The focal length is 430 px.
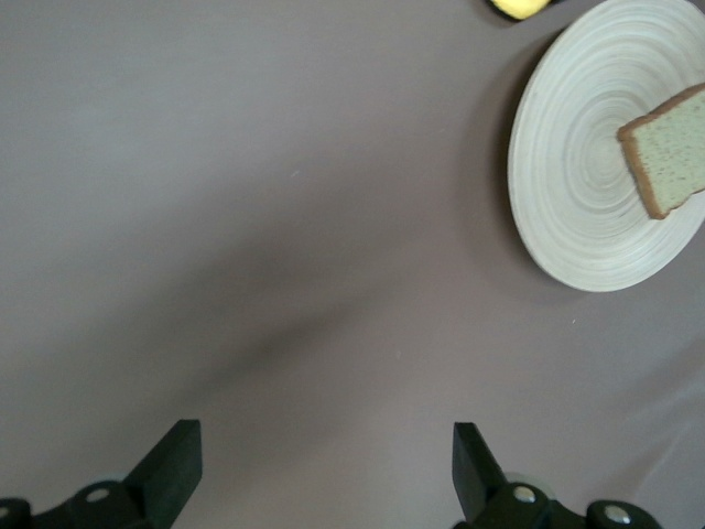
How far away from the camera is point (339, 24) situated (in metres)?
0.353

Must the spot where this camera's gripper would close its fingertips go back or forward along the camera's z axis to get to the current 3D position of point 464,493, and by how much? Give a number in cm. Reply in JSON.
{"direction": "back", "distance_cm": 3.2}

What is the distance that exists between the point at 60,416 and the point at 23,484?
0.226 feet

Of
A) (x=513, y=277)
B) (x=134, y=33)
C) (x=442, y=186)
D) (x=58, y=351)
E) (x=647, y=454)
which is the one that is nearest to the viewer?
(x=134, y=33)

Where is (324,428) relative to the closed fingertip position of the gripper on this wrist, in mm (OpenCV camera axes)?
(-23, 104, 281)

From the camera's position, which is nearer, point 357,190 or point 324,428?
point 357,190

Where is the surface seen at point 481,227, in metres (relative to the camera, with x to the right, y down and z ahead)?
(0.132, -0.044, 0.446)

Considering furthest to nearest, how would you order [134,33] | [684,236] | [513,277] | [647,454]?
[647,454], [684,236], [513,277], [134,33]

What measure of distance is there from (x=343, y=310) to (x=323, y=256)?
0.059 m

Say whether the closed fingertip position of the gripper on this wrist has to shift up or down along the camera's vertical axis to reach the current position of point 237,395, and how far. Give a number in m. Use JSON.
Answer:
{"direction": "down", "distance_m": 0.058}

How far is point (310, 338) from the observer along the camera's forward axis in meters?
0.415

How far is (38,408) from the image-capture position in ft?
1.160

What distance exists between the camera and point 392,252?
0.421 meters

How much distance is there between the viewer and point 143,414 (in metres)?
0.382

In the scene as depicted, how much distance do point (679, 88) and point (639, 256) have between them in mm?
191

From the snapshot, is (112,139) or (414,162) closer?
(112,139)

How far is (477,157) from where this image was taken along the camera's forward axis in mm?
424

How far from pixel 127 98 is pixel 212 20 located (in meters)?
0.088

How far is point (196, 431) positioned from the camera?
0.146 metres

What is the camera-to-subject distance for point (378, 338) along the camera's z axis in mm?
440

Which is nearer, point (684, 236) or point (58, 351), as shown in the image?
point (58, 351)

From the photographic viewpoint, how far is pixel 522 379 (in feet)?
1.699

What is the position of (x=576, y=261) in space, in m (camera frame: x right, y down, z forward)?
(0.247, -0.008, 0.475)

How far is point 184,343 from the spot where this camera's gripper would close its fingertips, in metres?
0.256

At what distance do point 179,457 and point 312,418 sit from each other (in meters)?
0.320

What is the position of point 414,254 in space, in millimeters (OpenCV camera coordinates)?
(59, -15, 429)

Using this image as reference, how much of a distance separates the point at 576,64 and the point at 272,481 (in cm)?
51.5
